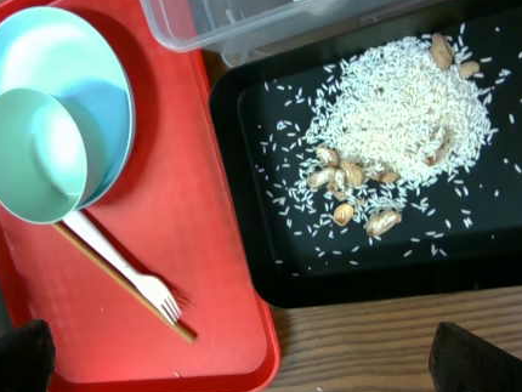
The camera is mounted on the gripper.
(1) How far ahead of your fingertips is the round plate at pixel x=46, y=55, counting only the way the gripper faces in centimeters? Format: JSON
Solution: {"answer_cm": 31.5}
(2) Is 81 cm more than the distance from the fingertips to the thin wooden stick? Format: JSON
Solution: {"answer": true}
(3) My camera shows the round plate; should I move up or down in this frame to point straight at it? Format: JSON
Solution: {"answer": "up"}
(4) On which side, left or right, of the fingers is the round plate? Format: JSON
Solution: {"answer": "left"}
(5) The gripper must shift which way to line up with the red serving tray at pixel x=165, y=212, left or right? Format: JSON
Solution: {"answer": "left"}
